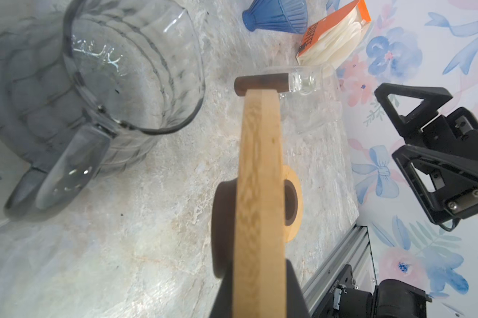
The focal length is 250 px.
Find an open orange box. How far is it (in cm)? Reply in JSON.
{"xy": [332, 31], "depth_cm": 47.4}
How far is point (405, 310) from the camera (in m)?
0.388
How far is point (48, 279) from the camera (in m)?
0.156
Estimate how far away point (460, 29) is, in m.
0.604
